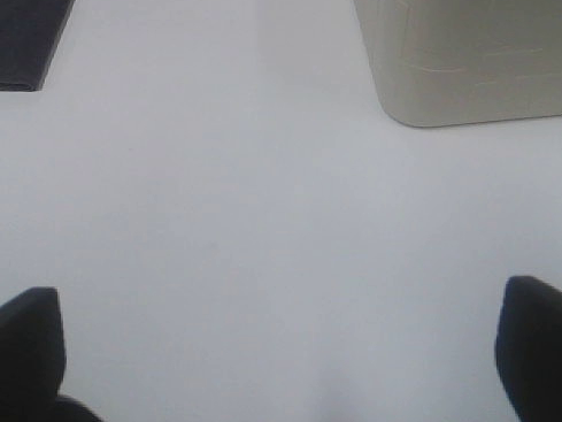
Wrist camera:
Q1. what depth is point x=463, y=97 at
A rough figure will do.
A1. Its depth is about 15 in.

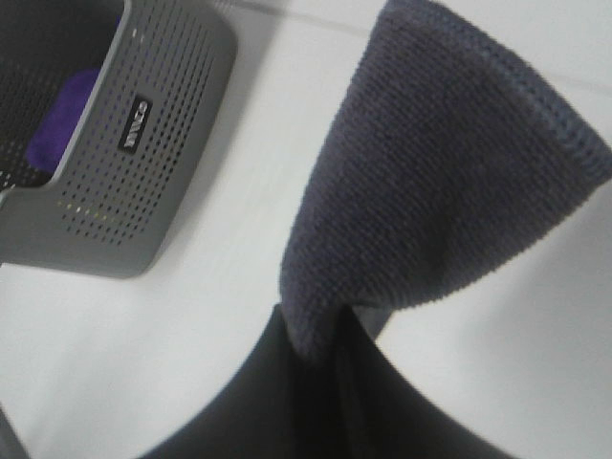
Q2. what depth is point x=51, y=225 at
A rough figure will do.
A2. Its depth is about 17 in.

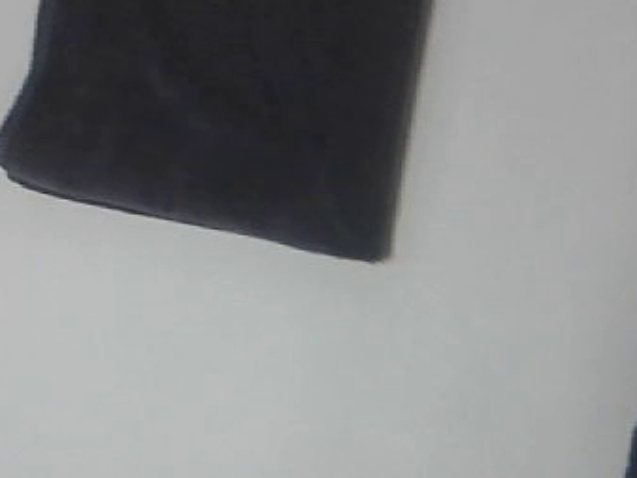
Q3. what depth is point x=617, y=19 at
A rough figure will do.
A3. Its depth is about 12 in.

